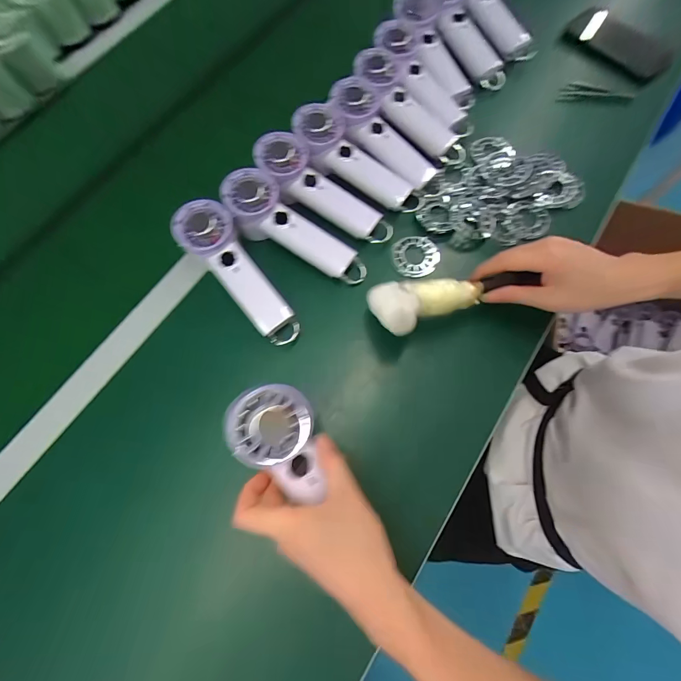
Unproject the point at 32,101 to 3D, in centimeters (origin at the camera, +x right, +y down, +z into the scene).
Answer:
(-49.7, -38.6, 54.5)

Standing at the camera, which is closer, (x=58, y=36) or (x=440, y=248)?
(x=440, y=248)

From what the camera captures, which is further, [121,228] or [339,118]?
[121,228]

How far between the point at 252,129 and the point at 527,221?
29.37 inches

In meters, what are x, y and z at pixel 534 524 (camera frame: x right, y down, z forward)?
(0.237, 0.225, 0.412)

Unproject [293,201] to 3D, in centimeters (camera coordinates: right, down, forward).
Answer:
(-6.1, -18.1, 44.0)

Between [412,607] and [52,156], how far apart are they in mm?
730

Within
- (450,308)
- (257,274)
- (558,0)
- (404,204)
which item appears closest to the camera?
(450,308)

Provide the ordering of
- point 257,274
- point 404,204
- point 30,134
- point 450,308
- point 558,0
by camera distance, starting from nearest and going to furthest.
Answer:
point 450,308 → point 257,274 → point 404,204 → point 30,134 → point 558,0

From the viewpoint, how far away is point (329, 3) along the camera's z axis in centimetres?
61.9

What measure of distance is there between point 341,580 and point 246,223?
1.239 feet

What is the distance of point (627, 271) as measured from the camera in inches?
12.78

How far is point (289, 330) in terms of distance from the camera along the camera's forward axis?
401 mm

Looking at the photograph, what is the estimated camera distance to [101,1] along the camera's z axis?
22.89 inches

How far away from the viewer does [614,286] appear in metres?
0.327

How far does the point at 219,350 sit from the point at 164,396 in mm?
91

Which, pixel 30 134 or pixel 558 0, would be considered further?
pixel 558 0

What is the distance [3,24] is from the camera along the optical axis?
536 mm

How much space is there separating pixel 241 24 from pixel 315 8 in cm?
25.4

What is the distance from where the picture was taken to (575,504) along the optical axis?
1.085ft

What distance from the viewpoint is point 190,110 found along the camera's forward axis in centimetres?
59.3

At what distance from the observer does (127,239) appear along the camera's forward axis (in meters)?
0.590

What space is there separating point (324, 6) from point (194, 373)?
71.6 cm
